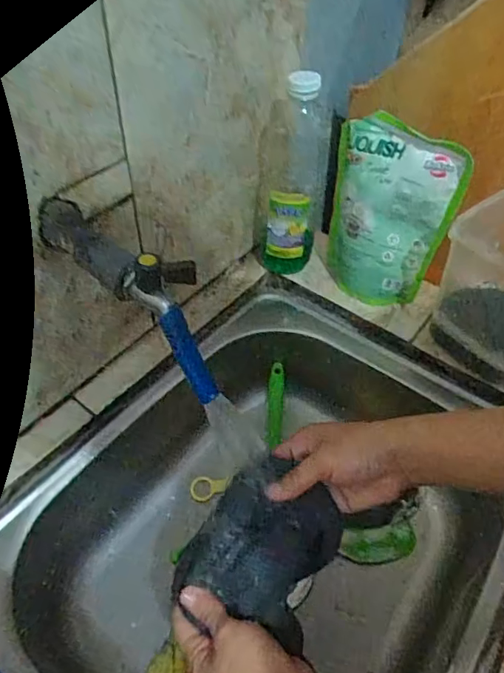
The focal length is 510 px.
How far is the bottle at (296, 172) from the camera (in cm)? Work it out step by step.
Edges: (302, 70), (281, 275)
True size ~ 23.7 cm
Apparent size = sqrt((302 - 281)**2 + (275 - 70)**2) = 206 px
Distance from the camera = focal length * true size / apparent size = 510 * 23.7 / 206 = 58.7 cm
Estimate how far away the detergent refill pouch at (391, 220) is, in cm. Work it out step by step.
Edges: (383, 111), (383, 305)
True size ~ 21.1 cm
Apparent size = 305 - 111 = 194 px
Distance from the camera = focal length * true size / apparent size = 510 * 21.1 / 194 = 55.5 cm
